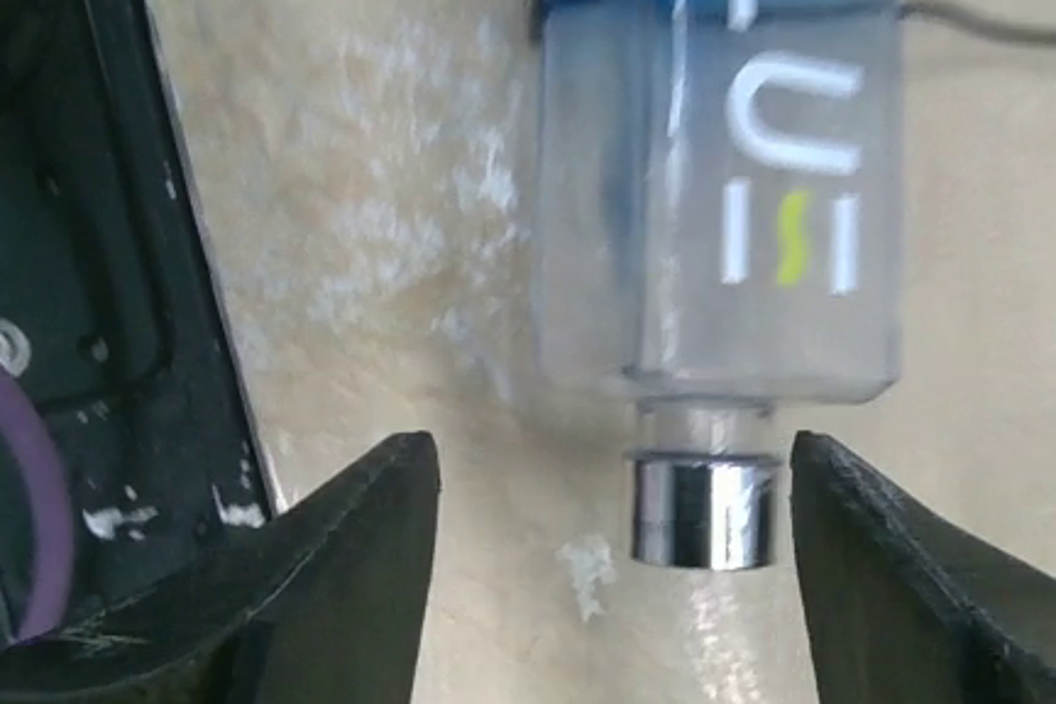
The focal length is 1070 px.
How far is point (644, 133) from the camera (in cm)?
19.5
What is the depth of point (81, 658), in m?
0.07
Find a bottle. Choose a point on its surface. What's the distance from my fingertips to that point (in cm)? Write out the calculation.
Where the fingertips would meet: at (607, 515), depth: about 14.8 cm
Bottle: at (719, 172), depth: about 19.6 cm
Ahead = object depth - fingertip depth = 19.6 - 14.8 = 4.8 cm
Right of the fingertips: about 2.0 cm
Down from the fingertips: about -5.5 cm
Total distance = sqrt(ahead^2 + right^2 + down^2) = sqrt(4.8^2 + 2.0^2 + (-5.5)^2) = 7.6 cm
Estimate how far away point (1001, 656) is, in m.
0.08
